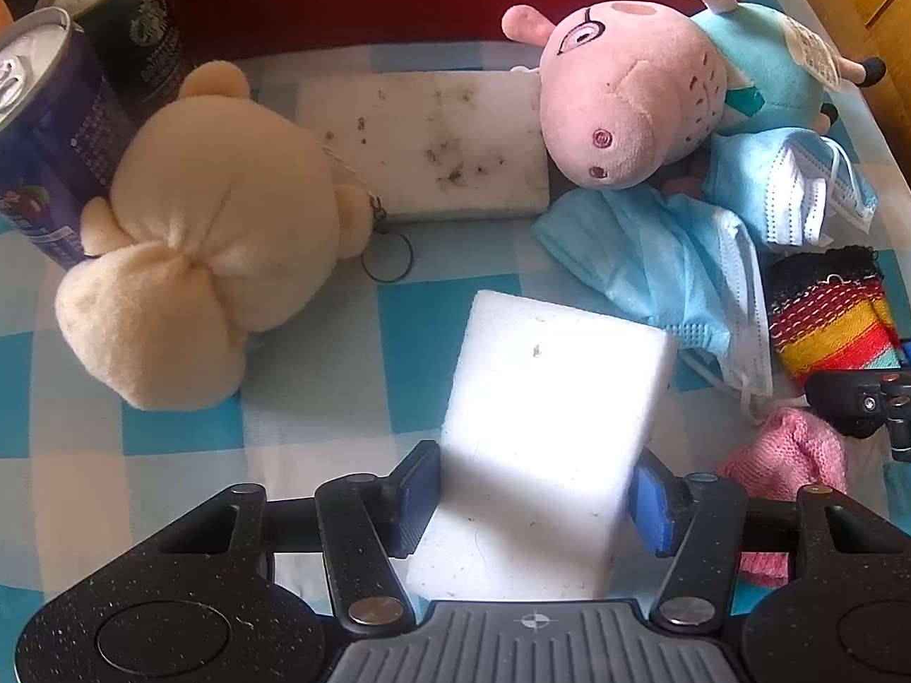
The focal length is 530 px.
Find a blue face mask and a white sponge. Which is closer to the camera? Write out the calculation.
Blue face mask: at (675, 265), depth ≈ 19.5 cm
White sponge: at (557, 390), depth ≈ 13.4 cm
Depths: 13.4 < 19.5
Closer to the camera: white sponge
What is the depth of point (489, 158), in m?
0.190
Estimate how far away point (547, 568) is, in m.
0.130
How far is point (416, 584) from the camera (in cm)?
14.2
